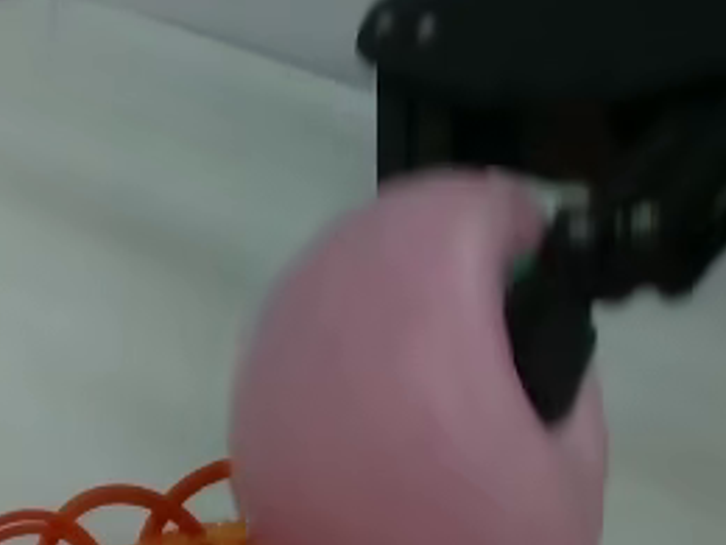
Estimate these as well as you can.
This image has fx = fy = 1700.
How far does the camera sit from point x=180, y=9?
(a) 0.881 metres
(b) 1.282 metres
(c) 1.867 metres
a
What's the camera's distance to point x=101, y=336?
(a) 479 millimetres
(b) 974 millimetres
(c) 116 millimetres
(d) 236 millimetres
a
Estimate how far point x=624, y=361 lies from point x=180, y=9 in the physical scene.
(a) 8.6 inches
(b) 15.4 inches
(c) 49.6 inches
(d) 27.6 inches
b
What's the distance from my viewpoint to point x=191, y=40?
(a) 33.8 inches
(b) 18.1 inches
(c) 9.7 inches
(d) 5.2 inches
a
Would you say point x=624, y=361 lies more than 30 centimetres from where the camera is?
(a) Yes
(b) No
a
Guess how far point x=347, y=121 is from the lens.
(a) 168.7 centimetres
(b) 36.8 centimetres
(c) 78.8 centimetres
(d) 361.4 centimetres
c
